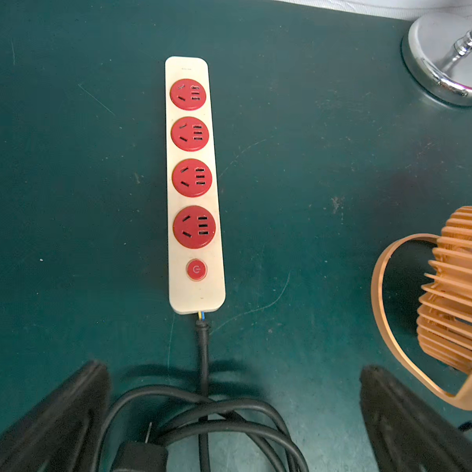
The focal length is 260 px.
**Question:** Work out how long the power strip @ (x=193, y=184) is. I need it in metres. Answer in a sentence.
**Answer:** I'd put the power strip @ (x=193, y=184) at 0.234m.

**Question:** The dark green mat @ (x=24, y=205) is how far from the camera (metres)? Answer in a sentence.
**Answer:** Its depth is about 0.237m.

**Question:** I'm about to grab the power strip @ (x=193, y=184). How wide is it (metres)? Answer in a sentence.
**Answer:** I'd put it at 0.044m.

